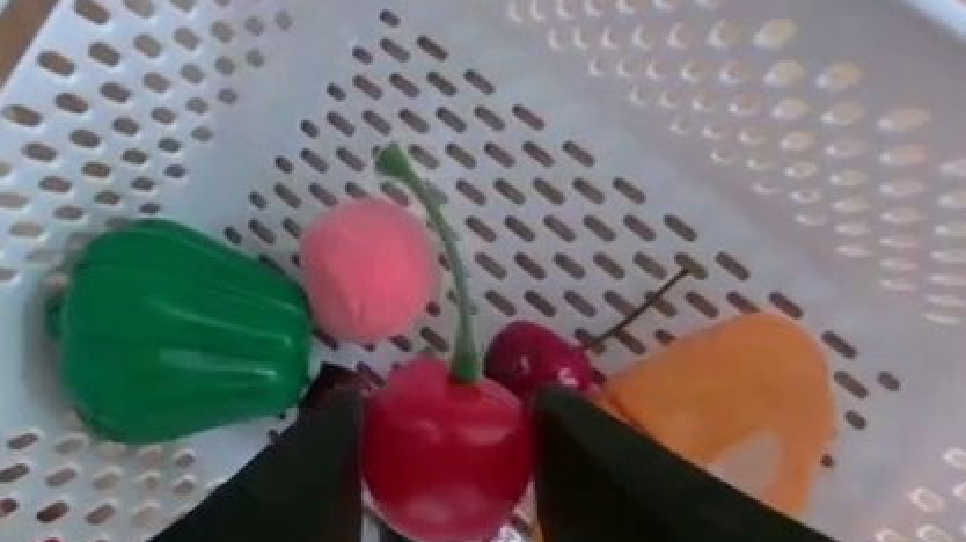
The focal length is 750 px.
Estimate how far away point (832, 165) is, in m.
0.131
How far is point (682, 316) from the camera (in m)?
0.173
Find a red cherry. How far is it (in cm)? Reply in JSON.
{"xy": [533, 360], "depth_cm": 16.6}
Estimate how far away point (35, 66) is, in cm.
12.4
